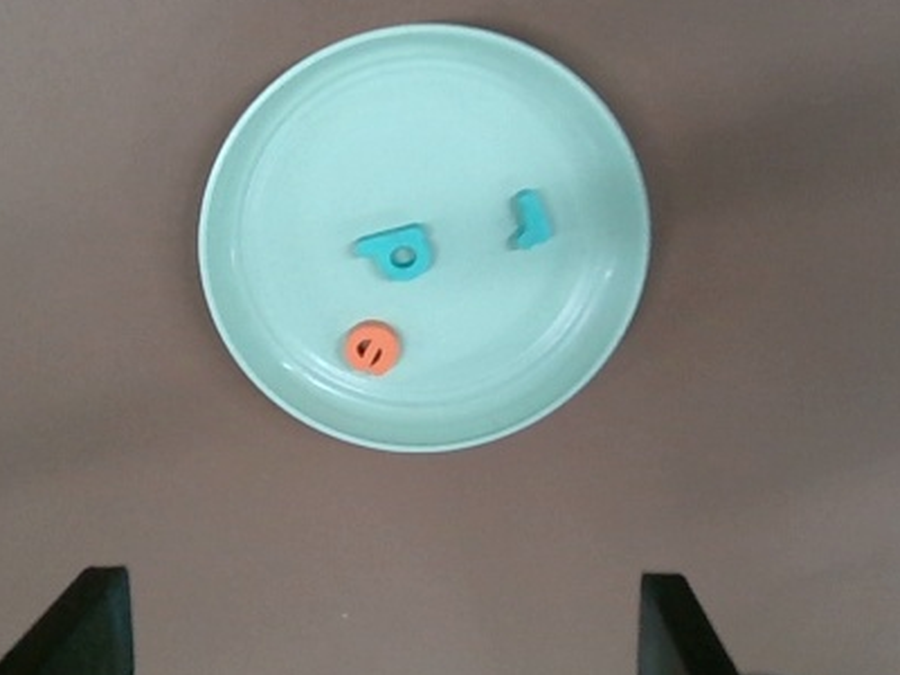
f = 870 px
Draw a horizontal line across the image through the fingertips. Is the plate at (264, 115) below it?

no

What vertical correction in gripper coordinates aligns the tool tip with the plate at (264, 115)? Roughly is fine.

up 10 centimetres

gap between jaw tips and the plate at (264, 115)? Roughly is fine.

24 centimetres

